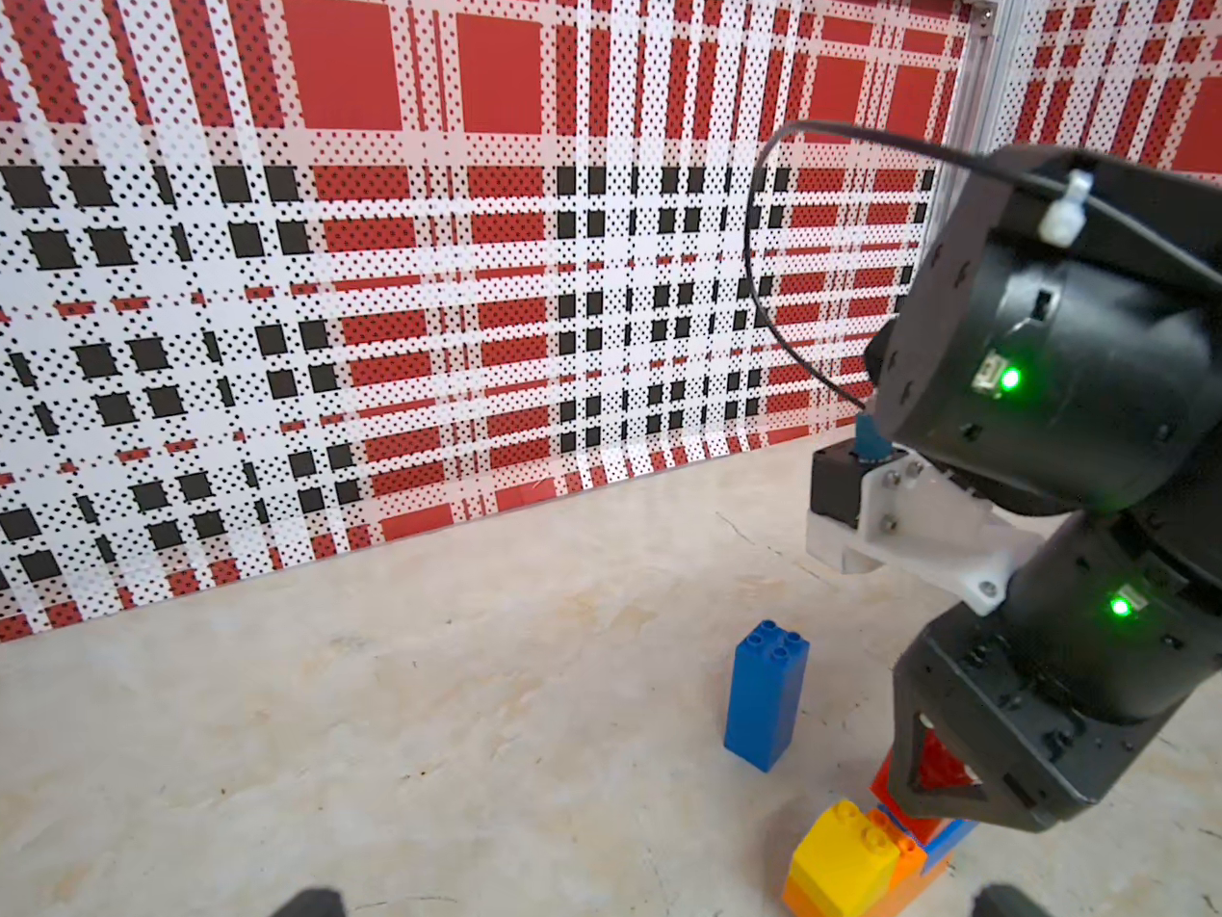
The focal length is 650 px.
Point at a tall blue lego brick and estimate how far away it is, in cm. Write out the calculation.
Pixel: (773, 653)
Endpoints: (751, 763), (776, 625)
Span in pixels = √((776 − 751)² + (763 − 625)²) = 140 px
Physical span ≈ 8.3 cm
Distance = focal length × physical span / span in pixels = 650 × 8.3 / 140 = 38.5 cm
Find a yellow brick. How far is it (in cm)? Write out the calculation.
Pixel: (845, 858)
Endpoints: (811, 898), (878, 827)
Span in pixels = √((878 − 811)² + (898 − 827)²) = 98 px
Physical span ≈ 4.2 cm
Distance = focal length × physical span / span in pixels = 650 × 4.2 / 98 = 27.9 cm
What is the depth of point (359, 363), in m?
0.549
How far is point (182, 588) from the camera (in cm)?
54.8
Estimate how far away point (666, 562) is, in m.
0.578
